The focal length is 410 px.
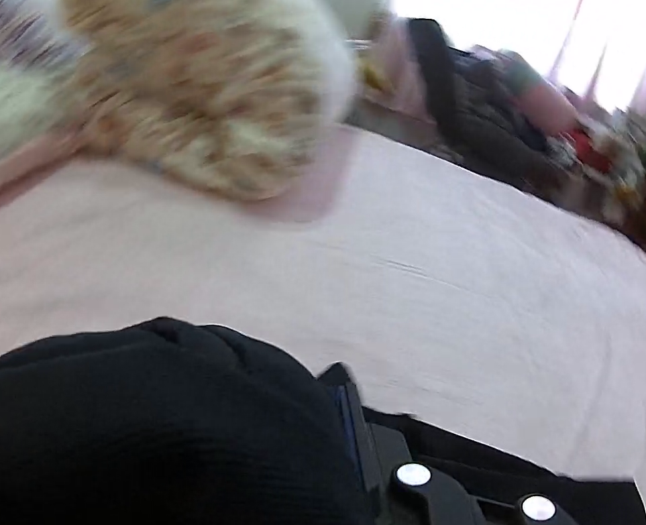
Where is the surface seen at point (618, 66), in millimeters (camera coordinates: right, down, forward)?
(1810, -1252, 1835)

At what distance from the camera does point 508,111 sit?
4.781 feet

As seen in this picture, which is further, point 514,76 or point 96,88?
point 514,76

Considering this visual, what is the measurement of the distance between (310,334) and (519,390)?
0.787 feet

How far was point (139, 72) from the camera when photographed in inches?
22.20

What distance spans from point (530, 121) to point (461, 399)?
1.52 metres

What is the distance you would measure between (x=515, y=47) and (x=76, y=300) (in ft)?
7.69

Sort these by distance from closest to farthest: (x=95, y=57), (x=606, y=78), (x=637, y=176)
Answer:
1. (x=95, y=57)
2. (x=637, y=176)
3. (x=606, y=78)

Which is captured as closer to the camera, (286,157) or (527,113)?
(286,157)

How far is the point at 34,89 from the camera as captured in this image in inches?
19.40

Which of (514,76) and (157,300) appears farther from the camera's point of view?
(514,76)

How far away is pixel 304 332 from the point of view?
0.39 metres

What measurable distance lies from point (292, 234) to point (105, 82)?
0.40m

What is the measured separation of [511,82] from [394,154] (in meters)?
0.80

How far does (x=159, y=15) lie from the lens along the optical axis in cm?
48.7

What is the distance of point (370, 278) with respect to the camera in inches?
19.91

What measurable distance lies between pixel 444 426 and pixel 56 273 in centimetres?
39.8

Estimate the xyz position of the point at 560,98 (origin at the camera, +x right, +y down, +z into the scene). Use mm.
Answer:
(1002, -715, 1441)

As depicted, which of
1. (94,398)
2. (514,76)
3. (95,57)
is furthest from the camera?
(514,76)

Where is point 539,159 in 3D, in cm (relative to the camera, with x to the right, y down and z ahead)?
(87.3, -42.9, 147.1)

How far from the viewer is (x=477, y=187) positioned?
1007 millimetres

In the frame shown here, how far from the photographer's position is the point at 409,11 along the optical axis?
1920mm

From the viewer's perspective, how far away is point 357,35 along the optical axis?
2.05 meters
